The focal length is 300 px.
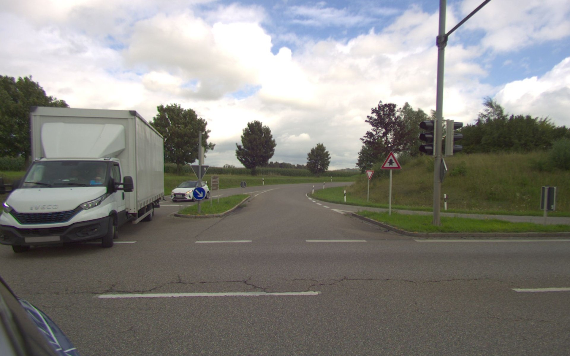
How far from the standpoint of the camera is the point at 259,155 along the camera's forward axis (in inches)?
2243

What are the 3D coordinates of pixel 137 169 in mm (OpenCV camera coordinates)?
(-4298, -206, 8918)

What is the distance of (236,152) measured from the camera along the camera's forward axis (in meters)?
59.7

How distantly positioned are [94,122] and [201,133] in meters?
38.6

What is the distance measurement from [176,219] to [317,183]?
152 ft

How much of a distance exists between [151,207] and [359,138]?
29.4 meters

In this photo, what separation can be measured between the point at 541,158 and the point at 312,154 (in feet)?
161

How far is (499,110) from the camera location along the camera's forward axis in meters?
32.7

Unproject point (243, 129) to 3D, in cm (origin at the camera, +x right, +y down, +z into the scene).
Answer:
(-759, -940, 6006)

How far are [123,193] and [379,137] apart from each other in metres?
31.5

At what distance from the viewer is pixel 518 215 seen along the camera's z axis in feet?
52.3

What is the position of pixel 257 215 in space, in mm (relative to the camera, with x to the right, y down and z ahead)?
(-1126, 1818, 14477)

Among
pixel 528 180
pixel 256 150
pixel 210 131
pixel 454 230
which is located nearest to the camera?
pixel 454 230

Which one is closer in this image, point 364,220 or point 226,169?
point 364,220

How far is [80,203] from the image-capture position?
6604mm

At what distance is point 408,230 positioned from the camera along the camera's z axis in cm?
890

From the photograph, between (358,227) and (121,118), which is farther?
(358,227)

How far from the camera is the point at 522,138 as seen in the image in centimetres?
2969

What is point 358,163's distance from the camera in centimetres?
7730

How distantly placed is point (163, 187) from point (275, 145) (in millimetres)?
46683

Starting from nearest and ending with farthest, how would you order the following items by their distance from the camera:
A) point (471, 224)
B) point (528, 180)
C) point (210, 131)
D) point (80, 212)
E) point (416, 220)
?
point (80, 212), point (471, 224), point (416, 220), point (528, 180), point (210, 131)

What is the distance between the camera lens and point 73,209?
6.53 m

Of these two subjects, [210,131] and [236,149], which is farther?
[236,149]
